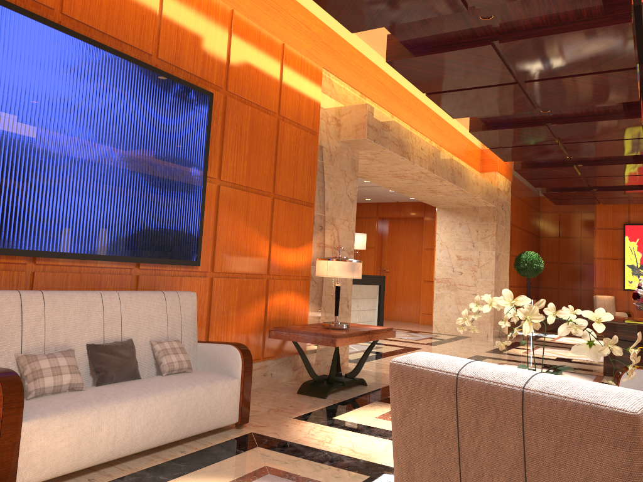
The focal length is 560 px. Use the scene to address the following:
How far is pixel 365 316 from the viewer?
427 inches

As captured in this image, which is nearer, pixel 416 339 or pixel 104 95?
pixel 104 95

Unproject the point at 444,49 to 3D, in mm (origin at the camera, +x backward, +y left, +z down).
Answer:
(-5290, -1167, -1612)

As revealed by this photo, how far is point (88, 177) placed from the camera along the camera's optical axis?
365 centimetres

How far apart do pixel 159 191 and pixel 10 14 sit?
1.48 meters

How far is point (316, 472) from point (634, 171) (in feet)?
30.1

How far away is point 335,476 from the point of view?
3.12 metres

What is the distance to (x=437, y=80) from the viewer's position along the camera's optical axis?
6.04 meters

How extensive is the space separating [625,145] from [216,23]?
647cm

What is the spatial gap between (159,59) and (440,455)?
385 cm

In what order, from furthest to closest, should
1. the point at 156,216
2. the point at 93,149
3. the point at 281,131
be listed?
the point at 281,131, the point at 156,216, the point at 93,149

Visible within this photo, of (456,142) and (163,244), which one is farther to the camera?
(456,142)

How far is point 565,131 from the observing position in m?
7.73

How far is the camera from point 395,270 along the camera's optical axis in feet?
47.9

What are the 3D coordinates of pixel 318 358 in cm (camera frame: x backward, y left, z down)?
(-629, 4, 158)

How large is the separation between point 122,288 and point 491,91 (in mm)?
4514

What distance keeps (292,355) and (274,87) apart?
108 inches

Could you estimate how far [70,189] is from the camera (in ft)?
11.6

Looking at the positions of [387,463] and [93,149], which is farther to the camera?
[93,149]

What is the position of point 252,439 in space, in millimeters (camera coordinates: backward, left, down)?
(-3714, 463, 1475)

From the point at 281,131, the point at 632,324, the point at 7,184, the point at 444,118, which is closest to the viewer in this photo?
the point at 7,184

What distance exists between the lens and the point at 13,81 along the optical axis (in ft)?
10.6

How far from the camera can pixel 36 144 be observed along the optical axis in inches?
132
